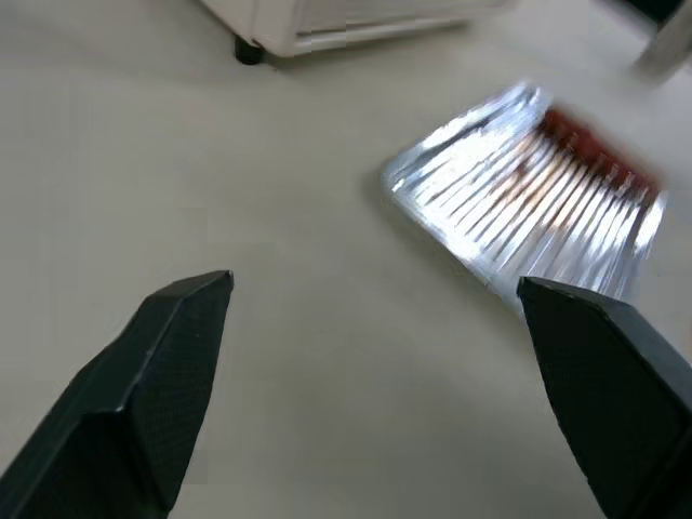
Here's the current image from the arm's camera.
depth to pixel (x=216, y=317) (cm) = 9.0
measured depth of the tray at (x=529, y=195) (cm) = 25.9
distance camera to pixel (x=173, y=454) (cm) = 6.8
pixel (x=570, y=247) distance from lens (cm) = 24.2
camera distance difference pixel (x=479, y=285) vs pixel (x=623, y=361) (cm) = 13.2
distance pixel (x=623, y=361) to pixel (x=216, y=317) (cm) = 7.4
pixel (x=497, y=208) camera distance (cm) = 24.4
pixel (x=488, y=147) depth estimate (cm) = 27.2
